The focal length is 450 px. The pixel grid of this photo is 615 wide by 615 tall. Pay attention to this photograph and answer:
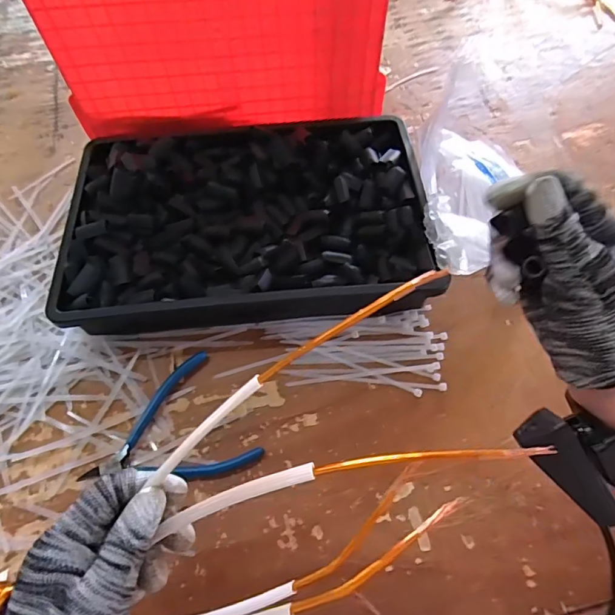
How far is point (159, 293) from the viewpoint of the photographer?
16.77 inches

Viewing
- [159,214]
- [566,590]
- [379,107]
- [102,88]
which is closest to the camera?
[566,590]

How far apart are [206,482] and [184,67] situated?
450 millimetres

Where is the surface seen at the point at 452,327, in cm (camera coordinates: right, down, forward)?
(14.4, 2.0, 44.8)

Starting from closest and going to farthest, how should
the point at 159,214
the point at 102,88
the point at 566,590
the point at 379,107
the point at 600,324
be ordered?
1. the point at 600,324
2. the point at 566,590
3. the point at 159,214
4. the point at 102,88
5. the point at 379,107

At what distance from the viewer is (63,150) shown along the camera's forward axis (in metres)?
0.601

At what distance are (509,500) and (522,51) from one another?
66.2 cm

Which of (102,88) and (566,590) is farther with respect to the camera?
(102,88)

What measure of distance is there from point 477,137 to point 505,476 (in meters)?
0.442

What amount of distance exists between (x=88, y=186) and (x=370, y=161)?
0.304 m

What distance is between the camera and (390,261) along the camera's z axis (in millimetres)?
448

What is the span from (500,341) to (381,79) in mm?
351

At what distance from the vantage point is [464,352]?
0.438 metres

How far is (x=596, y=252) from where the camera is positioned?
0.249 meters

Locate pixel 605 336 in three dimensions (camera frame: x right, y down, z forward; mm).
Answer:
(167, 16, 251)

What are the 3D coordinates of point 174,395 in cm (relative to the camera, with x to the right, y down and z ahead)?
(-12.6, 8.4, 42.4)

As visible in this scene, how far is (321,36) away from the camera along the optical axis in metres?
0.502

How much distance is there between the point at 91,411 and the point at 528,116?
653mm

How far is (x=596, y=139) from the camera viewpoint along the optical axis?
60.1 centimetres

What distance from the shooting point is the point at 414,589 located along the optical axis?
0.343 m

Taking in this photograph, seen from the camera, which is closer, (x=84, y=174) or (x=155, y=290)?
(x=155, y=290)

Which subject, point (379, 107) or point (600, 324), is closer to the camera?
point (600, 324)

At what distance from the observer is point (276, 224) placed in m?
0.496
